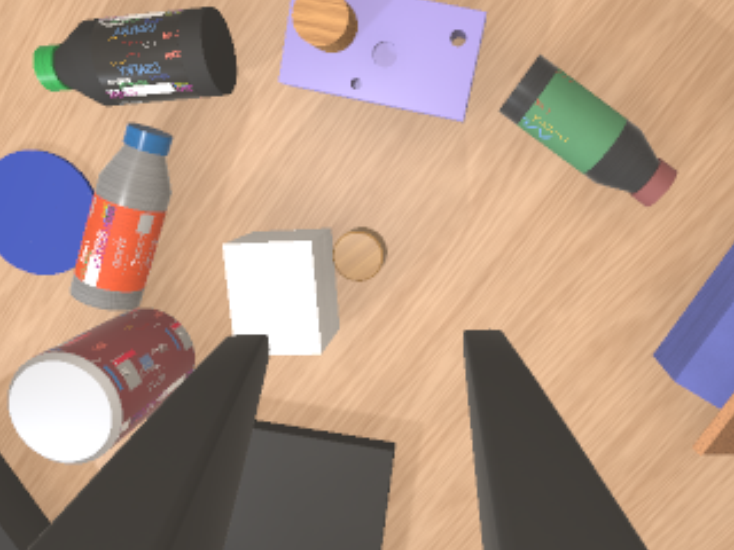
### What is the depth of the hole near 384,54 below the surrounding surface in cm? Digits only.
0.5

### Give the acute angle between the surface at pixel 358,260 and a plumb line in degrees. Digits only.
90

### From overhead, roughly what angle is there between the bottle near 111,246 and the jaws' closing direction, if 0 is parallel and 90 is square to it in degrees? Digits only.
68

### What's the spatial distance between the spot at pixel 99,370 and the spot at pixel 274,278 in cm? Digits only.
11.7

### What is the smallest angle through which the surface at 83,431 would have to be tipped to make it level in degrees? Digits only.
0

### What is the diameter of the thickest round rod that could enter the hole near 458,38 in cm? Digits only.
1.0

